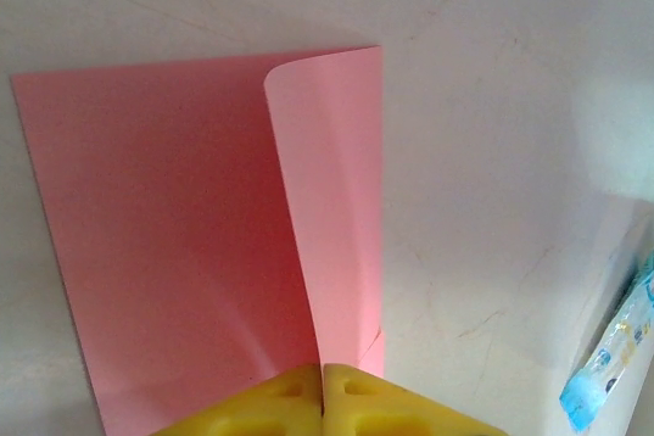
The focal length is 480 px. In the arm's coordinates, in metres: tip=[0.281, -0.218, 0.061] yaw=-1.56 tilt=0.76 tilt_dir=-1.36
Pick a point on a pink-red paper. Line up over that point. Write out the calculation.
Pink-red paper: pixel (211, 186)
Spot straight below the gripper: (210, 310)
Gap right in the picture ≈ 0.002 m
Gap up in the picture ≈ 0.032 m
Picture right, in the arm's axes = (cos(yaw), sin(yaw)) = (cos(-1.56), sin(-1.56)) = (0.011, -1.000)
Picture up, in the arm's axes = (-sin(yaw), cos(yaw)) = (1.000, 0.011)
Move = gap right × picture right + gap up × picture up = 0.002 × (0.011, -1.000) + 0.032 × (1.000, 0.011) = (0.032, -0.002) m
Goal = tip + move = (0.281, -0.218) + (0.032, -0.002) = (0.313, -0.220) m
Distance to move = √(0.032² + (-0.002)²) = 0.032 m
Lined up to begin with (within 0.02 m)? 0.032 ≥ 0.02, so no
